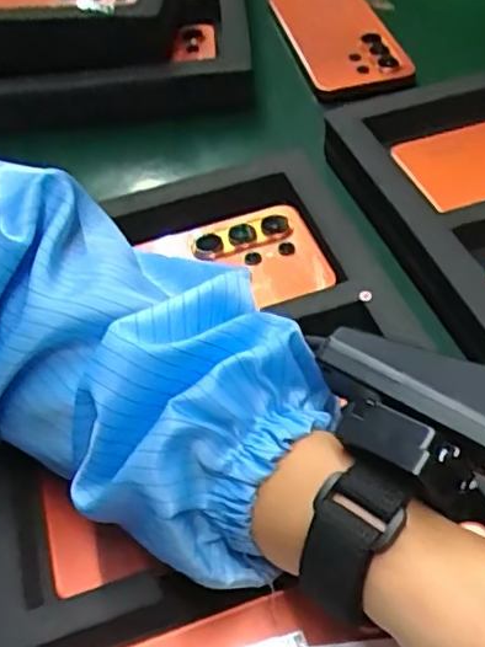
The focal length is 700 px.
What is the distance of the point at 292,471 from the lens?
0.224 m

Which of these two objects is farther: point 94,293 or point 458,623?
point 94,293

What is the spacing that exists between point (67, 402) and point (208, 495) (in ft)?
0.210

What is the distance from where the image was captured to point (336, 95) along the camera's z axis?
526mm

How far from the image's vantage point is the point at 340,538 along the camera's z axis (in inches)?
8.14

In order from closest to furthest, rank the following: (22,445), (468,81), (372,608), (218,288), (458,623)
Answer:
(458,623) < (372,608) < (218,288) < (22,445) < (468,81)

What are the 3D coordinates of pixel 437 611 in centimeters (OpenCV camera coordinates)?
(5.4, 8.0, 18.7)

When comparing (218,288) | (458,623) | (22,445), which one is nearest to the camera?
(458,623)

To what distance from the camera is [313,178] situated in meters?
0.413

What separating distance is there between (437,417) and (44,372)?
14.2cm

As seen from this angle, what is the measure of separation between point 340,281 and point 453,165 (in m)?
0.152

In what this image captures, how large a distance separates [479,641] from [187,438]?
4.17 inches

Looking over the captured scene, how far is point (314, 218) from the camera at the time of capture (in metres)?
0.398

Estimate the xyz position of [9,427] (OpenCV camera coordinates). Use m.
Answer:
(-0.091, 0.041, 0.278)

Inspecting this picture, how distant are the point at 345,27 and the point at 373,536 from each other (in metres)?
0.471

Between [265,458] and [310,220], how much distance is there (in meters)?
0.202

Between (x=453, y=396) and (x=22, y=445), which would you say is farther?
(x=22, y=445)

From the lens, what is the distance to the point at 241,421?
0.757ft

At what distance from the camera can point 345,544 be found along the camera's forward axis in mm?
206

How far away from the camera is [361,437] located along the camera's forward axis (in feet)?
0.696

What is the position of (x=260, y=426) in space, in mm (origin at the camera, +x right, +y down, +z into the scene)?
(6, 34, 233)

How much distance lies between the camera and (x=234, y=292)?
25.5cm

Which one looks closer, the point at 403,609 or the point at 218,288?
the point at 403,609
